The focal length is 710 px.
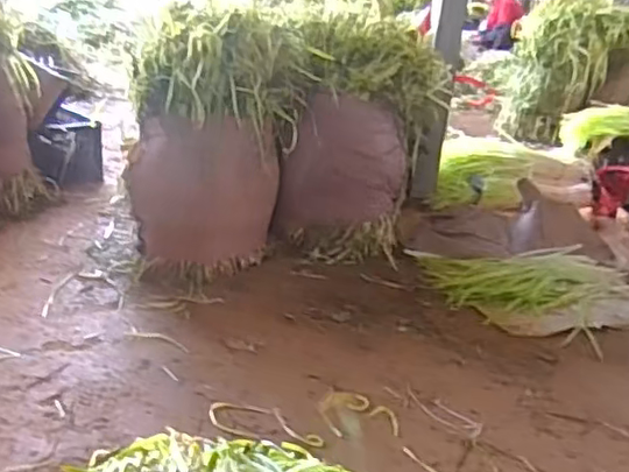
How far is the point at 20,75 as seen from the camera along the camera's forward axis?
236.8 cm

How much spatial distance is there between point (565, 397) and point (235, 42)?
113.3 centimetres

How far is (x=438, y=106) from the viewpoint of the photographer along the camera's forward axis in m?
2.368

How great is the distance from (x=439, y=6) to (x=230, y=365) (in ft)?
5.089

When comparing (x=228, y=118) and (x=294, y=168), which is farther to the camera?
(x=294, y=168)

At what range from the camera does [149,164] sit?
6.243ft

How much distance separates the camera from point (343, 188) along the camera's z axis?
215.9 cm

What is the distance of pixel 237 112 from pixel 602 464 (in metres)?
1.145

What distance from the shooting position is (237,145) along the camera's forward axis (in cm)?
184.0

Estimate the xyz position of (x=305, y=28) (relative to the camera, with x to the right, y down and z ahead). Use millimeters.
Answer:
(-28, -593, 2066)

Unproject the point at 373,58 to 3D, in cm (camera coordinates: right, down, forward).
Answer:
(16.6, -51.1, 210.2)

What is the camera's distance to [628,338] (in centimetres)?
187.5

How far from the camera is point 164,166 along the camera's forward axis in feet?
6.180

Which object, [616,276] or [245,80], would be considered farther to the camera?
[616,276]

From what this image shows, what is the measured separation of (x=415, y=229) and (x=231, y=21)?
1003 millimetres

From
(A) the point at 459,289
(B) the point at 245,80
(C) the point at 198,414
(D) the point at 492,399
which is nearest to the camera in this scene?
(C) the point at 198,414

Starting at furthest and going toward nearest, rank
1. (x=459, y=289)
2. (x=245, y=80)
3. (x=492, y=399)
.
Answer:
(x=459, y=289)
(x=245, y=80)
(x=492, y=399)

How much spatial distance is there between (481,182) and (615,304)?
2.959 ft

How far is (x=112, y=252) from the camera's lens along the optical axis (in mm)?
2111

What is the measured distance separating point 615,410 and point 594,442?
0.140 metres

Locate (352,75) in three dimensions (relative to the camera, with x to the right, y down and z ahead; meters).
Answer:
(0.107, -0.466, 2.104)

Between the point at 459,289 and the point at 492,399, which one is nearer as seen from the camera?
the point at 492,399

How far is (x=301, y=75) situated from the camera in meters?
1.932
